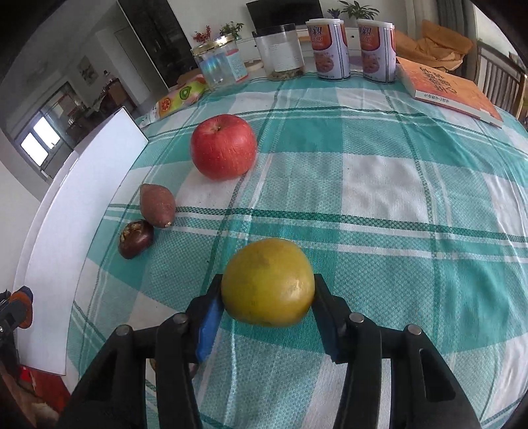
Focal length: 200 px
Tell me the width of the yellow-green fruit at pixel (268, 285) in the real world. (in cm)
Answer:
About 4.8 centimeters, judging by the image.
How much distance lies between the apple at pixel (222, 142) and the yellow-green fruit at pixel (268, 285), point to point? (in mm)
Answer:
I'd say 128 millimeters.
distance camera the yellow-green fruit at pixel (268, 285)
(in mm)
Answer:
92 millimeters or so.
